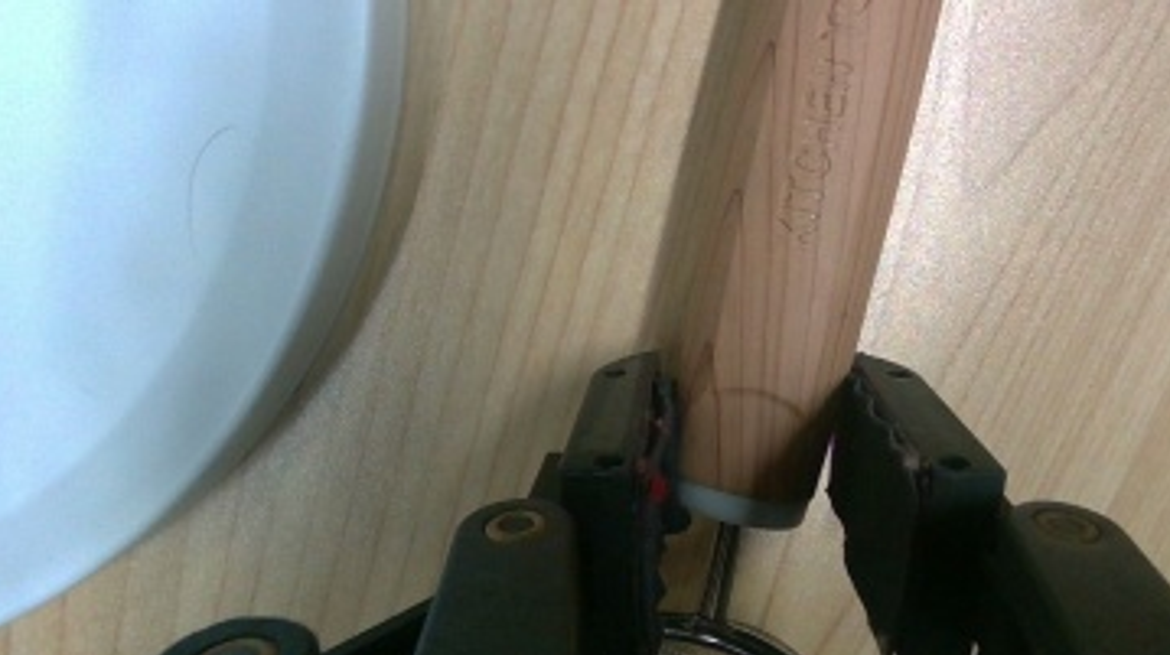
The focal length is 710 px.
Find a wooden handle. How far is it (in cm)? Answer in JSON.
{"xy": [783, 281], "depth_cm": 8.2}
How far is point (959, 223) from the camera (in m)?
0.111
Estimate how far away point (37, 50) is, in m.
0.086
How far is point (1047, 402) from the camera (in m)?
0.120
